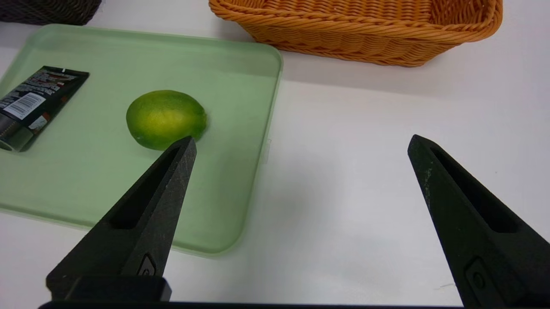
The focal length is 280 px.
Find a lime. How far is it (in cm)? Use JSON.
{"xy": [165, 114], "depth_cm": 27.9}
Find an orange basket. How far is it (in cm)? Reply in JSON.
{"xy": [394, 32], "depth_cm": 26.6}
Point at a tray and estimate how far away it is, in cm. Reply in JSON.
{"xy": [65, 179], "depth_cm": 32.9}
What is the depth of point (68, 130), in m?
0.35
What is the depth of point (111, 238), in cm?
6.9
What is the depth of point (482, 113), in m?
0.32
